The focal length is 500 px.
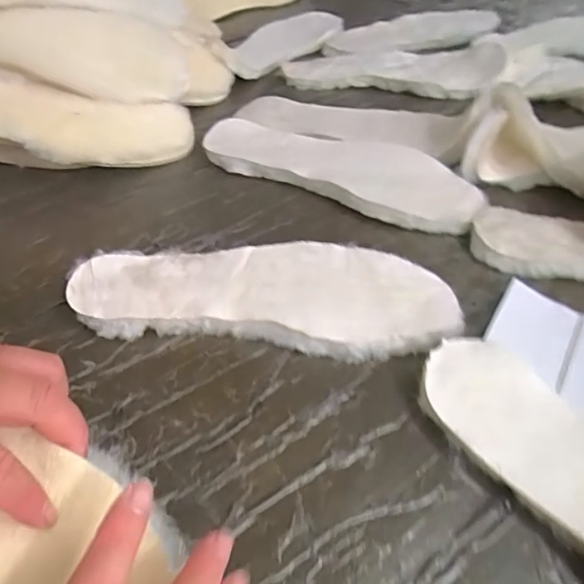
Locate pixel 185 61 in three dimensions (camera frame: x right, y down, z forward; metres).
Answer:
(-0.113, -0.244, 0.519)

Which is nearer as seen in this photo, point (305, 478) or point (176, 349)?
point (305, 478)

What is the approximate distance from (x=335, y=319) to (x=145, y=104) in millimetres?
316

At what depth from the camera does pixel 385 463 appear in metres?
0.295

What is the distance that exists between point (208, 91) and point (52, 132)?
19.2 cm

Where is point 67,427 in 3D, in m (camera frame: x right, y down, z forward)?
(-0.106, 0.064, 0.237)

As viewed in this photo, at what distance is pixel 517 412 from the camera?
0.301 meters

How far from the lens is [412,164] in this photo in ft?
1.543

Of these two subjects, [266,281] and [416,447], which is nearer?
[416,447]

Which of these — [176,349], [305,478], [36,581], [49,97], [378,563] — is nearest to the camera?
[36,581]

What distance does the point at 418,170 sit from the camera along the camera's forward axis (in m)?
0.465

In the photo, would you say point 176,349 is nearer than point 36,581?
No

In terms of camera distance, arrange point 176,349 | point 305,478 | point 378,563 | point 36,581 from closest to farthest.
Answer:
point 36,581
point 378,563
point 305,478
point 176,349

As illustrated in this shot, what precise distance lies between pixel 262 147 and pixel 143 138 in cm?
11.7

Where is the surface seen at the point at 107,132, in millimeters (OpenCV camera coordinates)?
(-179, -155, 475)

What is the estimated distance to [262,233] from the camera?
1.453ft

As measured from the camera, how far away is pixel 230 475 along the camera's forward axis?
11.32 inches

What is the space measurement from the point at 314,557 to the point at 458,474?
0.093m

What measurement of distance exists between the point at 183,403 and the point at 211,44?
1.527 feet

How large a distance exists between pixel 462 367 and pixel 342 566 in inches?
5.24

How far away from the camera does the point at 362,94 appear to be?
2.047 ft

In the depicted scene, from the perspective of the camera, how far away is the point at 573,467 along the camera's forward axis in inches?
11.09

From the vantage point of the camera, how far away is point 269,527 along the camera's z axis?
0.880ft
